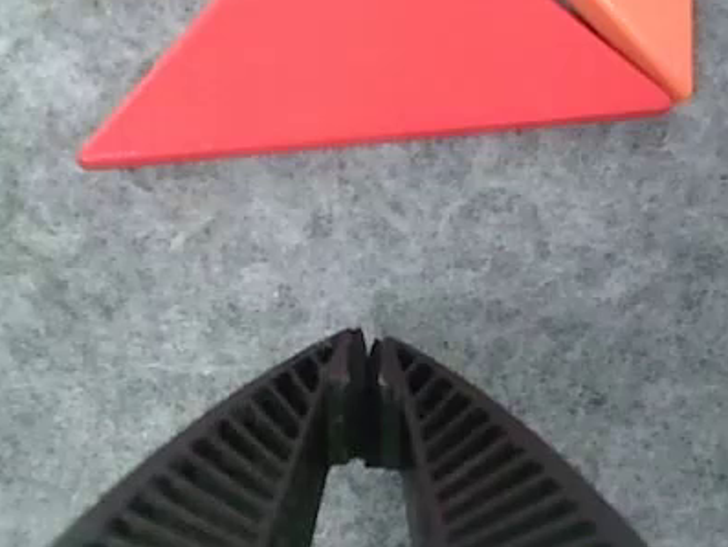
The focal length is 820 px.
What depth does the camera see the point at (330, 456) at? No need to be exact. 117 millimetres
In this picture, how far from the camera is the point at (77, 489)? No need to be exact. 134 millimetres
Check whether the distance from the camera to the point at (508, 395) exceeds 82 millimetres. Write 1 for yes and 0 for no. 1
Find the depth of the point at (648, 408). No need to be exact. 137 millimetres
is the point at (134, 347) further away than 90 millimetres from cam
Write 1 for yes and 0 for no. 1
